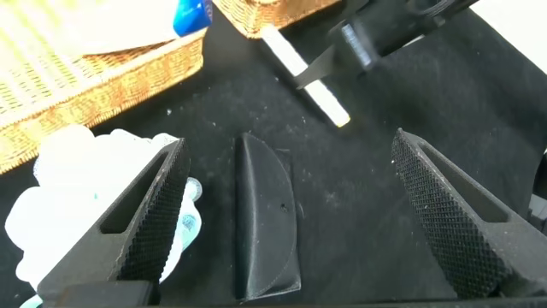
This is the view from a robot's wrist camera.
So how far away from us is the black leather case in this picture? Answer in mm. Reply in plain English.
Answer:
Close to 263 mm.
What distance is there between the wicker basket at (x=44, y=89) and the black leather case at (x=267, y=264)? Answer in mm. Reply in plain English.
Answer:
They're about 309 mm apart.
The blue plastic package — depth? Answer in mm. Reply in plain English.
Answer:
About 299 mm from the camera.
